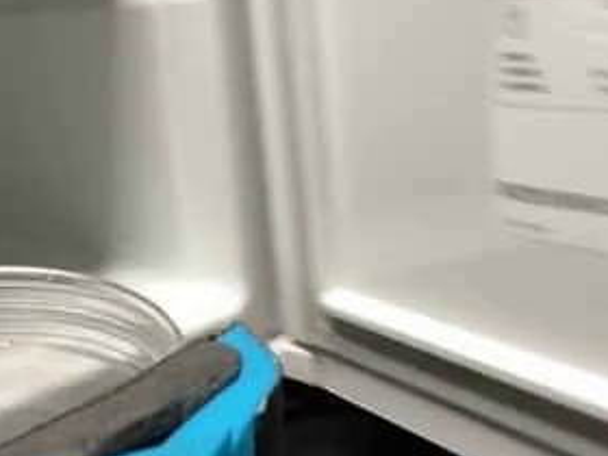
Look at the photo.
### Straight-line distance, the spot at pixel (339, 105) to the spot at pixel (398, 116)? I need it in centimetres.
approx. 3.2 centimetres

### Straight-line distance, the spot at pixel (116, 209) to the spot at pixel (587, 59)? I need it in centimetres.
approx. 26.9 centimetres

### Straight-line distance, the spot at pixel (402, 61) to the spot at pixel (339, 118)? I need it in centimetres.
approx. 4.2 centimetres

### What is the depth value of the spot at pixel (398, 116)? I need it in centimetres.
approx. 31.4 centimetres

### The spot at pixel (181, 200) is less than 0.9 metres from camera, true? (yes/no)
yes

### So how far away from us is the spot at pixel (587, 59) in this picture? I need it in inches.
approx. 9.7 inches

